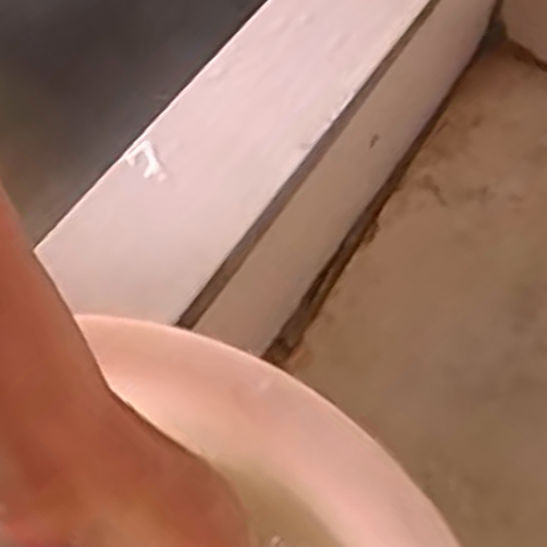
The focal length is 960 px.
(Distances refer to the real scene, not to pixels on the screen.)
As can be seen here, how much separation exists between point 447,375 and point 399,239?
0.130 m

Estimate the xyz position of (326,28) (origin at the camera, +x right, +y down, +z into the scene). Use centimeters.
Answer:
(4.0, -18.4, 71.7)

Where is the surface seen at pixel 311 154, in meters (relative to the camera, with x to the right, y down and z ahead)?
(0.028, -0.087, 0.702)

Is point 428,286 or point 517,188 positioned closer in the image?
point 428,286

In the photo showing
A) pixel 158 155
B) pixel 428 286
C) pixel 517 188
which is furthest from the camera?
pixel 517 188

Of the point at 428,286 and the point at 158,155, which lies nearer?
the point at 158,155

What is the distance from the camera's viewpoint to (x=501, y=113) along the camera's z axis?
3.317 feet

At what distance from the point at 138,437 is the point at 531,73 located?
31.70 inches

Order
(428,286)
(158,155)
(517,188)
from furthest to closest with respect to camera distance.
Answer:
(517,188) > (428,286) > (158,155)

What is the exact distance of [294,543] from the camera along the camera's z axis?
1.496 ft

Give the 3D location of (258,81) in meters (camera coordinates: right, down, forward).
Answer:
(-0.010, -0.139, 0.691)

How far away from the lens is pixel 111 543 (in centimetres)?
31.3

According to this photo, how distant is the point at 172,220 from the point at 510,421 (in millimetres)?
364

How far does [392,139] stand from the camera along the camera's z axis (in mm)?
947

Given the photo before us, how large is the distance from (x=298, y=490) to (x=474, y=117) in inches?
24.49

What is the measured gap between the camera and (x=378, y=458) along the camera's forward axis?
1.458 ft

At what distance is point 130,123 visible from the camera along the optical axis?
1161 mm

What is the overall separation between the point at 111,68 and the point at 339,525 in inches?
33.54

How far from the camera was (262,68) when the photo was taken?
695 mm

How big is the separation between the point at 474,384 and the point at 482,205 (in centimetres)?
19.2

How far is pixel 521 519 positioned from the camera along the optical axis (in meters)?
0.812

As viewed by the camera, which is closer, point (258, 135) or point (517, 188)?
point (258, 135)

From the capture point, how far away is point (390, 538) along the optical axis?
0.440 meters
